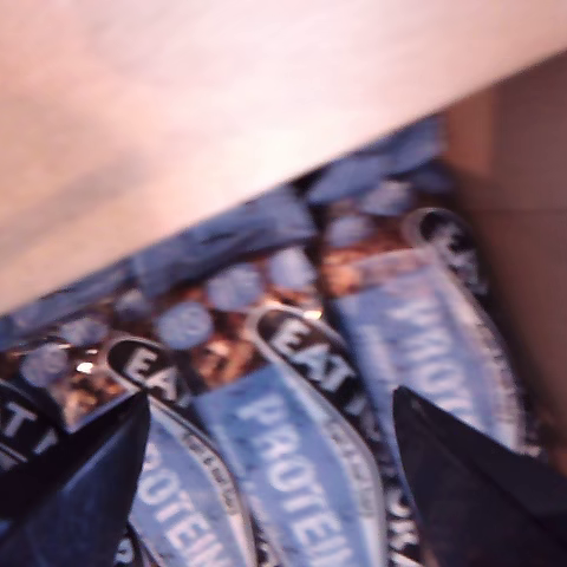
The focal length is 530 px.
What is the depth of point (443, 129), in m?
0.130
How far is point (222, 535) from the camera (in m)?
0.153
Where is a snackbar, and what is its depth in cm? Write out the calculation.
Location: (293, 462)
Opposite edges: (205, 424), (355, 374)
Size in pixels = sqrt((355 - 205)^2 + (424 - 374)^2) = 158 px
Actual size ≈ 4.0 cm
Distance = focal length * actual size / size in pixels = 530 * 4.0 / 158 = 13.4 cm
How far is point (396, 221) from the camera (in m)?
0.132
